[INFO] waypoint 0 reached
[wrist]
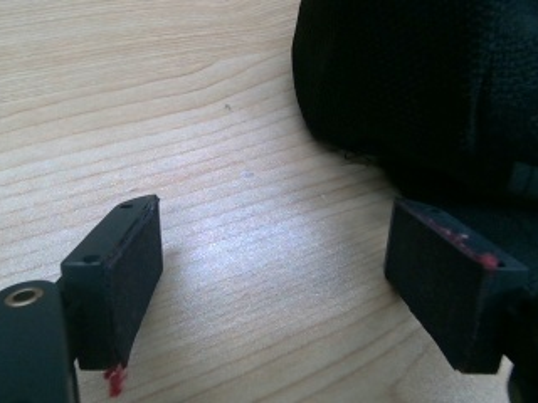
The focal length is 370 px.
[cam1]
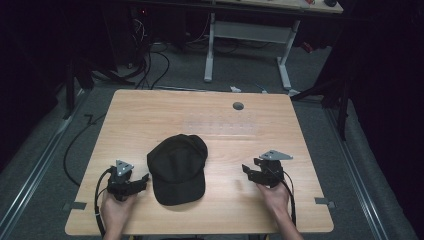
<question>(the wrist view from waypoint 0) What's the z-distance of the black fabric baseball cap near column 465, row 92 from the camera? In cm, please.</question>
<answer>Maybe 9.9 cm.</answer>
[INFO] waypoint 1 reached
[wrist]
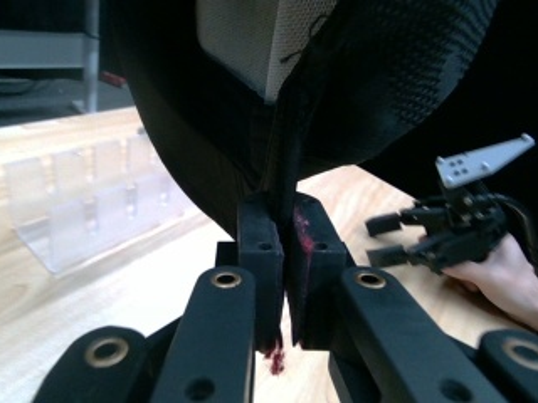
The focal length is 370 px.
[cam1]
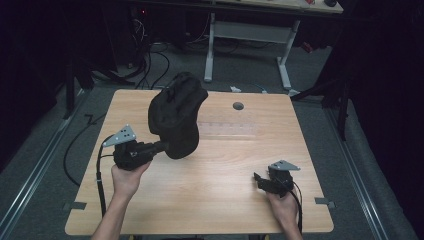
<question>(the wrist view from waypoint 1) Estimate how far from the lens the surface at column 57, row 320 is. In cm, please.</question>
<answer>I'd estimate 25.3 cm.</answer>
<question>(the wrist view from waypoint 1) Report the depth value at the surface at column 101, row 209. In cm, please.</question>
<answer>I'd estimate 28.7 cm.</answer>
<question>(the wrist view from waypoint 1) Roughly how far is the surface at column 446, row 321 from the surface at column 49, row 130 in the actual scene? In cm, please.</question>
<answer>Straight line: 50.7 cm.</answer>
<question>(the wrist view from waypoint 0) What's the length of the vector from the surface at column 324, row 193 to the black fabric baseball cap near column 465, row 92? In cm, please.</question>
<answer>Approximately 4.9 cm.</answer>
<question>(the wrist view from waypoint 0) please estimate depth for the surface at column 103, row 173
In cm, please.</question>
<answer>Roughly 12.0 cm from the viewpoint.</answer>
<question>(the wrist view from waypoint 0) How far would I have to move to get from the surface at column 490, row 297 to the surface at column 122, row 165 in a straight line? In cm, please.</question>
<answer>Roughly 10.9 cm.</answer>
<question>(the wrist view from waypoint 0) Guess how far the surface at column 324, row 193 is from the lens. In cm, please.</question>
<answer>The surface at column 324, row 193 sits about 12.5 cm away.</answer>
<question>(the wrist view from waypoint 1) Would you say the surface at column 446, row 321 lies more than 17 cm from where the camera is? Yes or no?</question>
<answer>yes</answer>
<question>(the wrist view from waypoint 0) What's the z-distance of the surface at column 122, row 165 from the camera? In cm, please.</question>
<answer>Close to 12.2 cm.</answer>
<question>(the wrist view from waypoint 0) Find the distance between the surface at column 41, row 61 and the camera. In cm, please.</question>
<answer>It's about 14.1 cm away.</answer>
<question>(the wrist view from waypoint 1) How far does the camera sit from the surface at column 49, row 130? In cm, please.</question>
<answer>Depth: 44.1 cm.</answer>
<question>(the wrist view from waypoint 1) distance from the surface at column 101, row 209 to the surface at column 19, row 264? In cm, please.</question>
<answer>Best guess: 7.9 cm.</answer>
